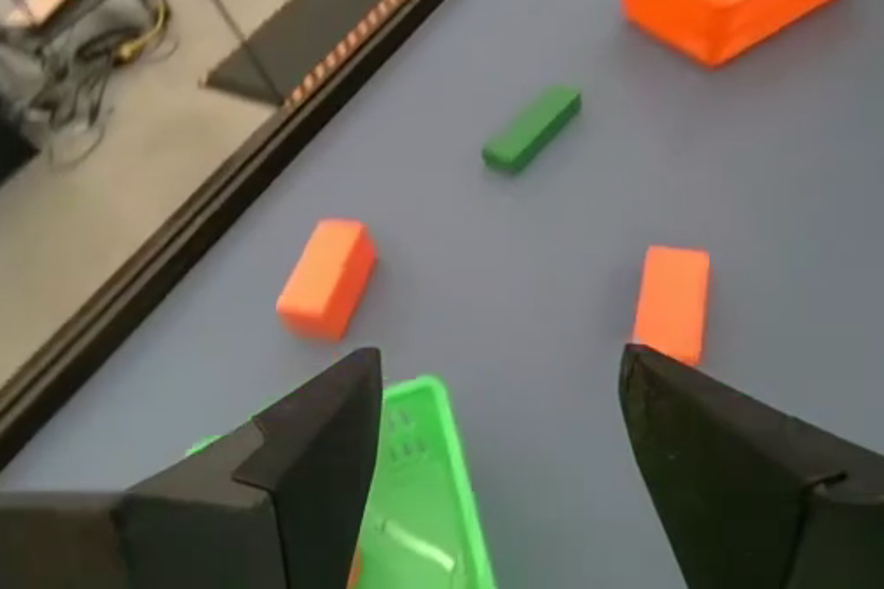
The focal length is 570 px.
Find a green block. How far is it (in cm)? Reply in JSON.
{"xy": [511, 149], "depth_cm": 35.8}
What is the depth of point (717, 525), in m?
0.074
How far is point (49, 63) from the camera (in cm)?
241.9
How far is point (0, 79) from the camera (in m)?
2.260
